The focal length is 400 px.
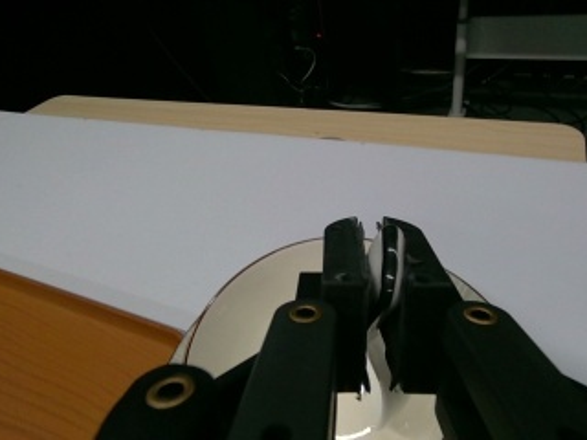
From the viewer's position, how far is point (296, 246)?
19.3 cm

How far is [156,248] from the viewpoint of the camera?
1.076ft

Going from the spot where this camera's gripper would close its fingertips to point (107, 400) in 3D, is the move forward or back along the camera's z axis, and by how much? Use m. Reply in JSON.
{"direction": "forward", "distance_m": 0.124}

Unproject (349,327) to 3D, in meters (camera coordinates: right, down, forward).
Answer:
(0.011, 0.021, 0.077)

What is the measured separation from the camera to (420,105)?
1.717 metres

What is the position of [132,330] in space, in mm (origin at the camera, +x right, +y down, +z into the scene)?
(-103, 72, 267)

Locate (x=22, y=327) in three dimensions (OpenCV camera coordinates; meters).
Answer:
(-0.188, 0.075, 0.294)

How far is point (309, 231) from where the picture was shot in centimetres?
30.3

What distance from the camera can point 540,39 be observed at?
113.9 centimetres

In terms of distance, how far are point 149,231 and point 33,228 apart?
127mm

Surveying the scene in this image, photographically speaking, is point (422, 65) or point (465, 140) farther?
point (422, 65)

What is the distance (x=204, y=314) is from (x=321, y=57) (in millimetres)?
1717

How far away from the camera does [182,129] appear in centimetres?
47.4

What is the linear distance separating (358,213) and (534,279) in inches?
5.08

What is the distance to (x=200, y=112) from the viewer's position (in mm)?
539

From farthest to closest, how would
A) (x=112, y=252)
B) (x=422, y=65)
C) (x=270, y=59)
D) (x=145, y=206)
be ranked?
(x=422, y=65), (x=270, y=59), (x=145, y=206), (x=112, y=252)

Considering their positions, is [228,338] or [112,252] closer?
[228,338]

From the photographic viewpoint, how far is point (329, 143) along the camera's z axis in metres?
0.385

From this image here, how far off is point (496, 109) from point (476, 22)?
0.445 m

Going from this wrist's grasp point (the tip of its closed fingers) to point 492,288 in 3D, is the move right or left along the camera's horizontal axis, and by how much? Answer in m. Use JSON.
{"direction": "right", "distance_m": 0.102}

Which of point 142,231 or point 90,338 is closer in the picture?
point 90,338

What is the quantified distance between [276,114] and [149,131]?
150 mm

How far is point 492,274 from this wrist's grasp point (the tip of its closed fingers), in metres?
0.169

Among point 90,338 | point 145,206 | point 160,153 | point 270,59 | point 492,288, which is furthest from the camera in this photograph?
point 270,59

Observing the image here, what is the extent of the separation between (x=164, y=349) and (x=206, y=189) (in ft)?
0.532

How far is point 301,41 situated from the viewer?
170.5 cm

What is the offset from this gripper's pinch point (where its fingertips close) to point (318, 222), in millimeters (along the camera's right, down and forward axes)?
(1, -7, 197)
